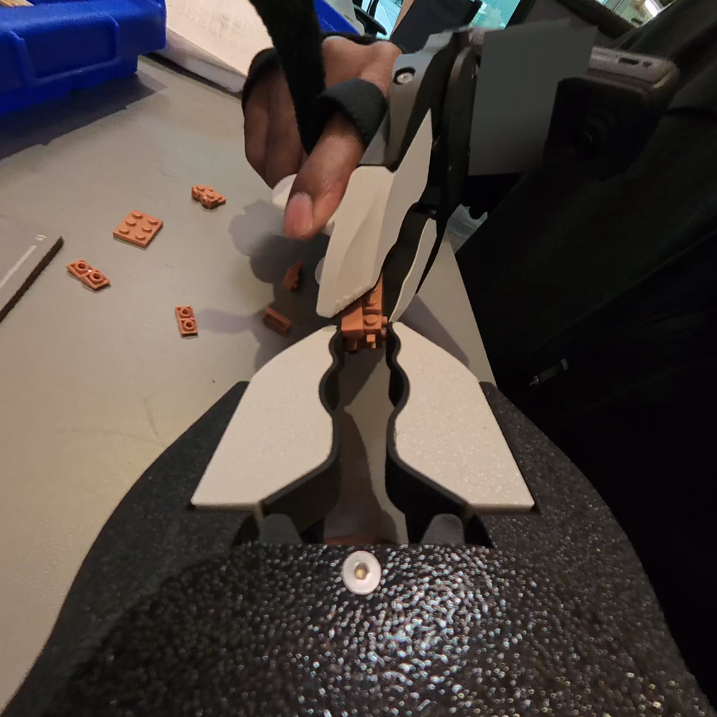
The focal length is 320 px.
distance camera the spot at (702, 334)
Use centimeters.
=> 16.9 centimeters
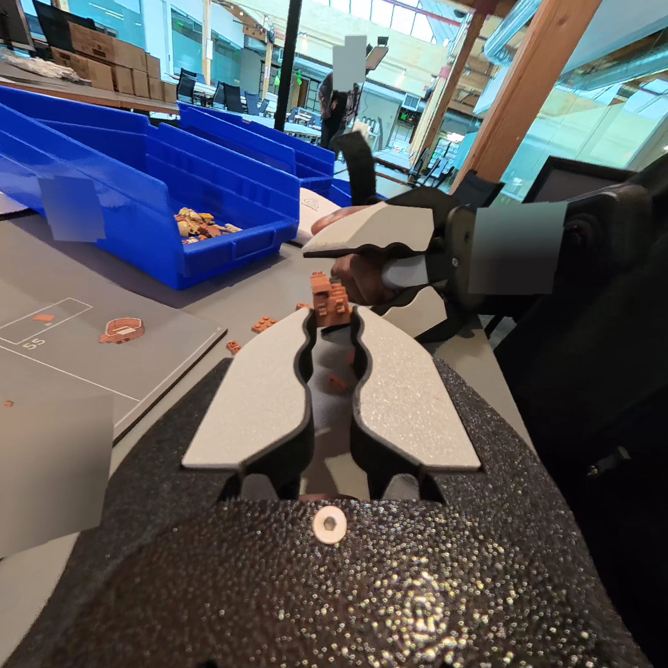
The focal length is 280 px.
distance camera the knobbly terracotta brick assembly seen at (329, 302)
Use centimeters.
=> 12.5 centimeters
